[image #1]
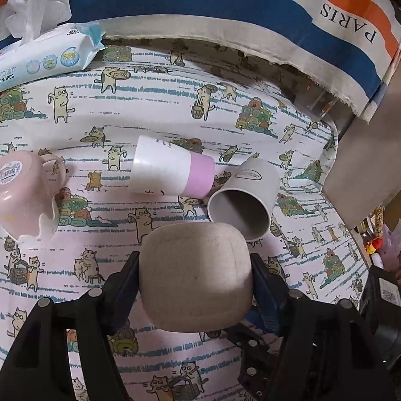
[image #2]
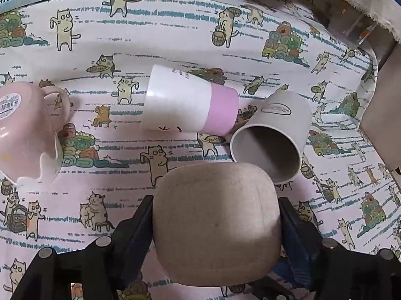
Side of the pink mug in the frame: left.
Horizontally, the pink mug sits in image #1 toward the left.
